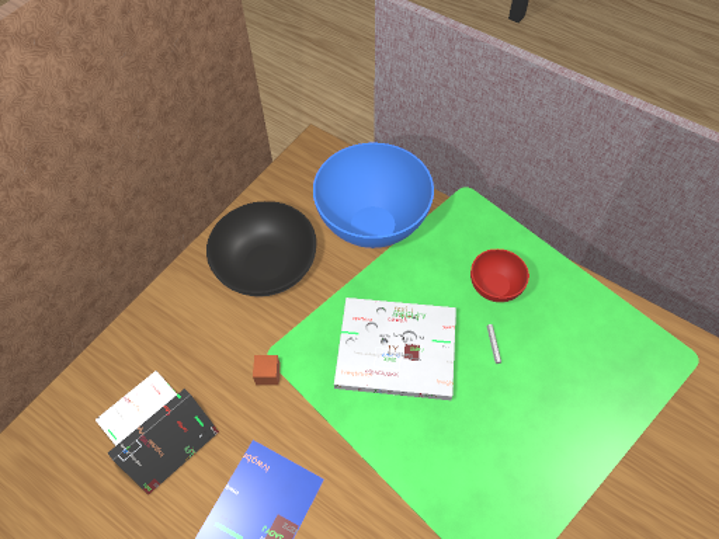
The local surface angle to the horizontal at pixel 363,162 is 68°.
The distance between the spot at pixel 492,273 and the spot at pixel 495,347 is 13.0 cm.
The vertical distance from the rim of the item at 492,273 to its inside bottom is 3.5 cm.
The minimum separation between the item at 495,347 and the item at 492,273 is 3.4 cm.
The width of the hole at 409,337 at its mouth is 2.2 cm.
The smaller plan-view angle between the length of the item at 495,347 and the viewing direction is 5°.
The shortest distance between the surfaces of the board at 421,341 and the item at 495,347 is 4.7 cm.
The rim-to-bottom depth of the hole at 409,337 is 0.8 cm.
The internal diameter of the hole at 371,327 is 1.8 cm.
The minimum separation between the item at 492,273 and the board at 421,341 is 4.0 cm.
